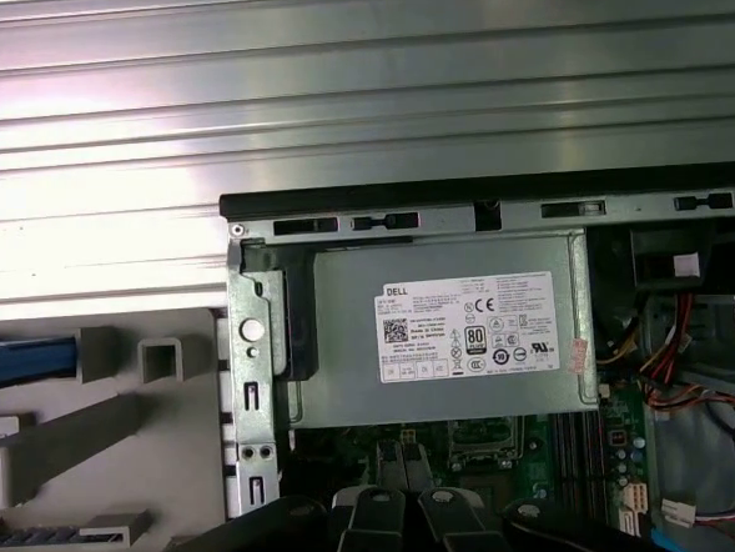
Less than 60 cm between the lens and the disk @ (16, 359)? True or false?
Answer:
true
Less than 10 cm between the lens and pixel (451, 411)? True or false?
Answer:
false
Less than 82 cm between the lens and pixel (210, 336)? True or false?
Answer:
true
Less than 20 cm between the lens and pixel (111, 16)? True or false?
Answer:
false
Less than 10 cm between the lens and pixel (680, 329)? True or false?
Answer:
false
Less than 90 cm between the lens and pixel (372, 106)? True or false?
Answer:
true
Compute the depth of pixel (119, 136) in camera coordinates. In cm, please. Reply in plain English.
Answer:
I'd estimate 38.3 cm.
How far is pixel (612, 476) located from the disk @ (16, 359), in cm? Reply in plain English.
Answer:
Around 39.0 cm.
